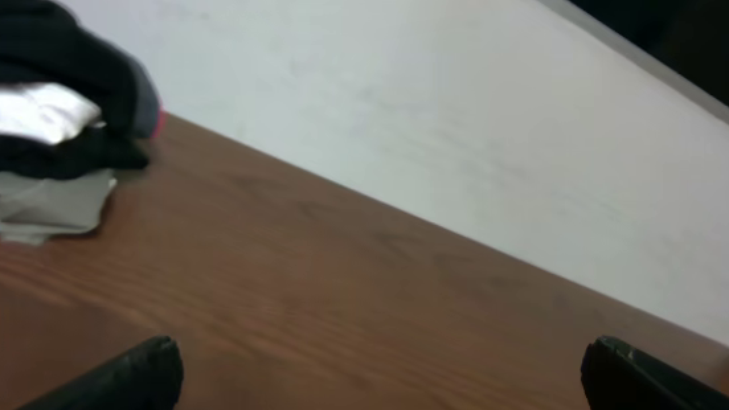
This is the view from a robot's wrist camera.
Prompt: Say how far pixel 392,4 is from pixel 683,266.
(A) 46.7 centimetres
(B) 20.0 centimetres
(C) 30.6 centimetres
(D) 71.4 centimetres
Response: D

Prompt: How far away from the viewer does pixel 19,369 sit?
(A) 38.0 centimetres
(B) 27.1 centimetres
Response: B

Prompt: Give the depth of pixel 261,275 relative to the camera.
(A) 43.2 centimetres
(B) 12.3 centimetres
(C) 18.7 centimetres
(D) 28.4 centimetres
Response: A

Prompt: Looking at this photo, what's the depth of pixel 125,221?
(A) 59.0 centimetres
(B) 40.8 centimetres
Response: B

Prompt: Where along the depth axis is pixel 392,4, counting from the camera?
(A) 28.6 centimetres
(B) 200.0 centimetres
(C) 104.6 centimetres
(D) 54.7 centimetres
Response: D

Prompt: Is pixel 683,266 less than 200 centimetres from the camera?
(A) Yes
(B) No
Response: A

